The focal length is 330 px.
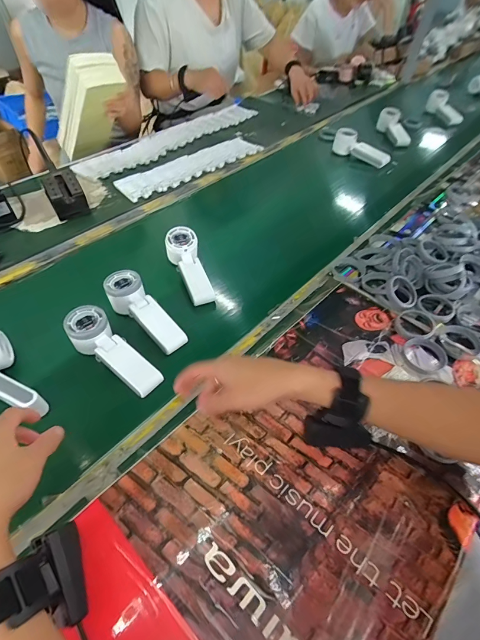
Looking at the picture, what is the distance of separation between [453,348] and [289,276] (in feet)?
4.524

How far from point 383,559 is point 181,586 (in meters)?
0.203

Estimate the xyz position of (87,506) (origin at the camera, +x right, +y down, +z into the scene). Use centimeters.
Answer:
(-16.7, 20.4, 35.0)

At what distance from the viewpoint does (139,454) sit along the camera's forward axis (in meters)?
0.395

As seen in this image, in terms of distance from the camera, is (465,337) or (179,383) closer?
(179,383)

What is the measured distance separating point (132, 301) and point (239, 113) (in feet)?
2.979

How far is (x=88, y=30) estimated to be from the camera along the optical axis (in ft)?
3.240

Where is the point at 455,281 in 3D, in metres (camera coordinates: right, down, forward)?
(0.379, -0.066, 0.600)

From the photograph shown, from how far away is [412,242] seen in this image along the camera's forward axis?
25.94 inches

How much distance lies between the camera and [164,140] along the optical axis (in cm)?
99.4

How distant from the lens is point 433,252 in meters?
0.641

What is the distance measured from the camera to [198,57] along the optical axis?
1.154 meters

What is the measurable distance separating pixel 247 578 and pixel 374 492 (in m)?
0.166

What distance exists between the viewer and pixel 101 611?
0.288m

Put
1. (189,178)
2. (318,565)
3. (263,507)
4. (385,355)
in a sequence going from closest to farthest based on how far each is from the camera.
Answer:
(318,565) → (263,507) → (385,355) → (189,178)

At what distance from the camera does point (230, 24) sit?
1.200 meters

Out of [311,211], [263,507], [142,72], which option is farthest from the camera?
[311,211]

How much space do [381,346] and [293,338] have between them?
134 millimetres

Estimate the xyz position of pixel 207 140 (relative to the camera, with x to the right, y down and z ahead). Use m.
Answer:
(-0.099, -0.537, 1.029)

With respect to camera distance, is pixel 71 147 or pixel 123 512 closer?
pixel 123 512

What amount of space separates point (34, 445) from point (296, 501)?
27.2 centimetres

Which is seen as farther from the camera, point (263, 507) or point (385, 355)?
point (385, 355)

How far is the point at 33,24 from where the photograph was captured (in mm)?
983
